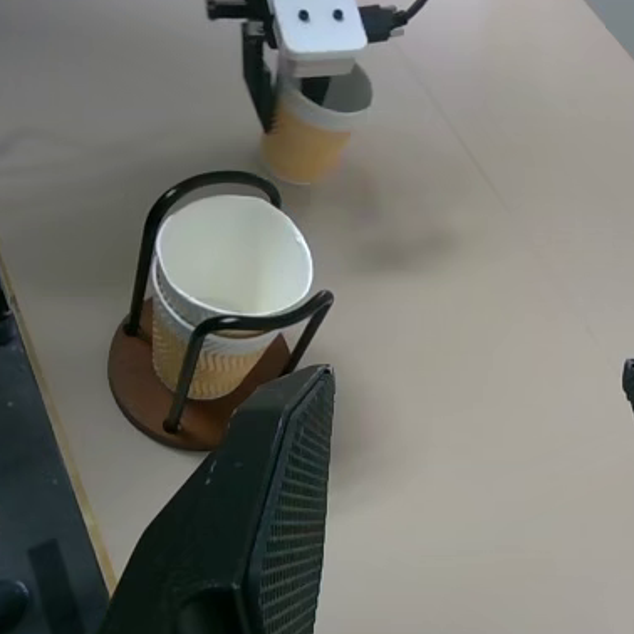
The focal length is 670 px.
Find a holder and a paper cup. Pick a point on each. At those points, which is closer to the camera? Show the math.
Holder: pixel (176, 421), depth ≈ 35.3 cm
Paper cup: pixel (304, 145), depth ≈ 45.6 cm
Compare the depths: 35.3 < 45.6
Closer: holder
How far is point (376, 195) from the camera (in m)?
0.534
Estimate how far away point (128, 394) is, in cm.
36.0
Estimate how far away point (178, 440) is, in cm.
36.0
